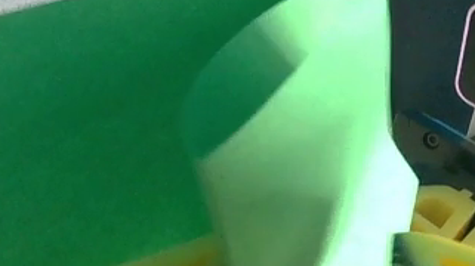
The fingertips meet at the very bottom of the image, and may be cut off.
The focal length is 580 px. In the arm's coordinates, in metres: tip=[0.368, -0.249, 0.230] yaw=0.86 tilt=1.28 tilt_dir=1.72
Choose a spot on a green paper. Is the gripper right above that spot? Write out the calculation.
Green paper: at (310, 188)
Where the gripper would land: (319, 259)
Error right in the picture ~ -0.008 m
Error up in the picture ~ 0.010 m
Picture right, in the arm's axes = (cos(yaw), sin(yaw)) = (cos(0.86), sin(0.86)) = (0.652, 0.758)
Picture up, in the arm's axes = (-sin(yaw), cos(yaw)) = (-0.758, 0.652)
Move = error right * picture right + error up * picture up = -0.008 * (0.652, 0.758) + 0.010 * (-0.758, 0.652) = (-0.013, 0.000) m
Goal = tip + move = (0.368, -0.249) + (-0.013, 0.000) = (0.355, -0.249) m
Distance to move = sqrt((-0.013)**2 + 0.000**2) = 0.013 m
Lined up (within 0.02 m)? 0.013 < 0.02, so yes
